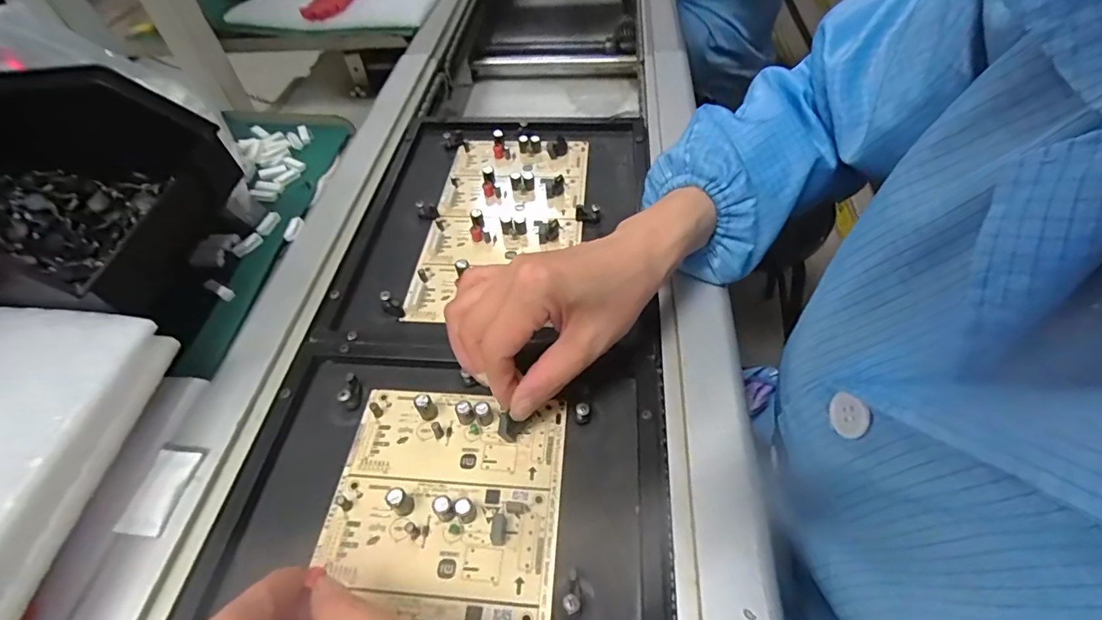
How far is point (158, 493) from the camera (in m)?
0.28
